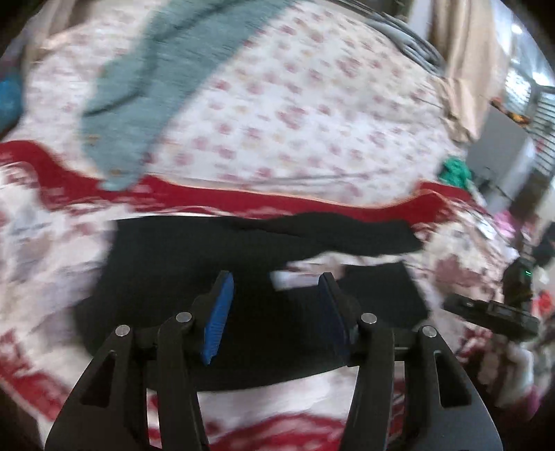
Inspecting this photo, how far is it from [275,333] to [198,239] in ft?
0.541

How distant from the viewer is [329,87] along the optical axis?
44.0cm

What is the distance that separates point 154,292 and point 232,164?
31.1 cm

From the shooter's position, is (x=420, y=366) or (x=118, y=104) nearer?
(x=420, y=366)

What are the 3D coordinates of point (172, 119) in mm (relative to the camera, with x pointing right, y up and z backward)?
(-216, 228, -374)

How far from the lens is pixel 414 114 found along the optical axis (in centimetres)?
50.1

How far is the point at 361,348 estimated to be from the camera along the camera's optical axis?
64 millimetres

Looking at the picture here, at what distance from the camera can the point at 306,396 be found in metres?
0.177

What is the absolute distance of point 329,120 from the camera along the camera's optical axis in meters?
0.472

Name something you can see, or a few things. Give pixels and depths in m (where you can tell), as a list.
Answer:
- teal fleece [156, 80]: 0.330 m
- floral quilt [312, 115]: 0.457 m
- blanket [45, 250]
- pants [180, 284]: 0.231 m

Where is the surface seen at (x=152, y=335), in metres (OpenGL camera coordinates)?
(-0.049, -0.043, -0.067)

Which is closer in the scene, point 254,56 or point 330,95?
point 254,56

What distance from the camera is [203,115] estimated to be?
394 mm

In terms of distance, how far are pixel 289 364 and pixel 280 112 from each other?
47.1 cm

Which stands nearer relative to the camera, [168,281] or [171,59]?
[168,281]

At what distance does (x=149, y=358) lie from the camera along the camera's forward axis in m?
0.062

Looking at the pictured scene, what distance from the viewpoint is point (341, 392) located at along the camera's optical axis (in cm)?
18.3

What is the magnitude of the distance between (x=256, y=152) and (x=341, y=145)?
213 millimetres
